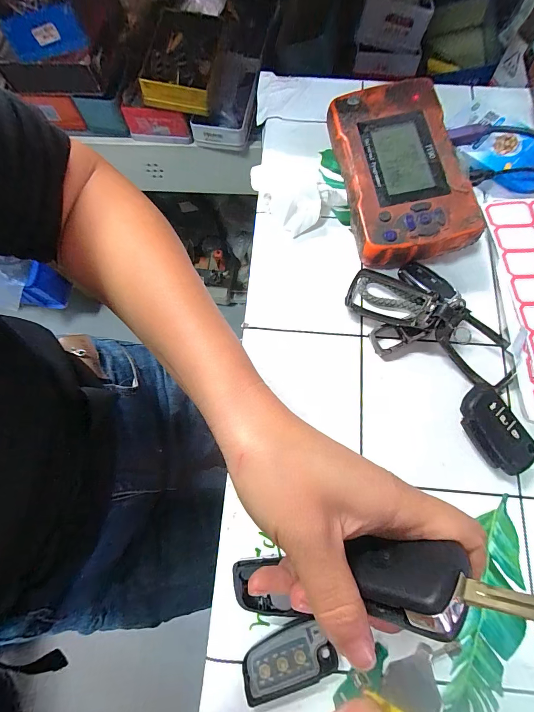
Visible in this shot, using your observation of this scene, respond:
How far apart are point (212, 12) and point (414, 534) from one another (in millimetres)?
707

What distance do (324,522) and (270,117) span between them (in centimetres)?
39.6

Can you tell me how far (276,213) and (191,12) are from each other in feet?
1.47

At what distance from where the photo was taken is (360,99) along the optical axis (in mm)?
305

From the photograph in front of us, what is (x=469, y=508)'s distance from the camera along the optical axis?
0.789 feet

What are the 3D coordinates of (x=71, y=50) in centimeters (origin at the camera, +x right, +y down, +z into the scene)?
(-25.6, -40.2, 41.7)

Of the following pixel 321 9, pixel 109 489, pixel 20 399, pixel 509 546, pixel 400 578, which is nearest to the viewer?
pixel 400 578

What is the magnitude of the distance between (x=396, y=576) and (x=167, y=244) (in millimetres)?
203

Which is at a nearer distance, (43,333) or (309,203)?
(43,333)

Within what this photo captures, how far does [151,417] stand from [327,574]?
301 millimetres

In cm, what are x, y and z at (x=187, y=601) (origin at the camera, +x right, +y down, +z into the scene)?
(-8.9, 27.4, 35.6)

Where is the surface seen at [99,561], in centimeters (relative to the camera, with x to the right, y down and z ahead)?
(-15.9, 19.6, 30.2)

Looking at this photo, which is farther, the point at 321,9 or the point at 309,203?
the point at 321,9

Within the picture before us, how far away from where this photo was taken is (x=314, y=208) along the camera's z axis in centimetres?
29.0

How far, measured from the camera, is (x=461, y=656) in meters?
0.21

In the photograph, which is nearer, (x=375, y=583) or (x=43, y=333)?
(x=375, y=583)

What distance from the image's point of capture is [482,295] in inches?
11.34

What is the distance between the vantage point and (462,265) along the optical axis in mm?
298

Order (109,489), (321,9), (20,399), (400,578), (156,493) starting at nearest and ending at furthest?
1. (400,578)
2. (20,399)
3. (109,489)
4. (156,493)
5. (321,9)

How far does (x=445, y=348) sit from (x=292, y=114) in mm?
293

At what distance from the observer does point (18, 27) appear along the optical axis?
16.05 inches

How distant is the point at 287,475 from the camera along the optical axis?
0.13 metres

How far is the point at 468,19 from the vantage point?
53.5 cm
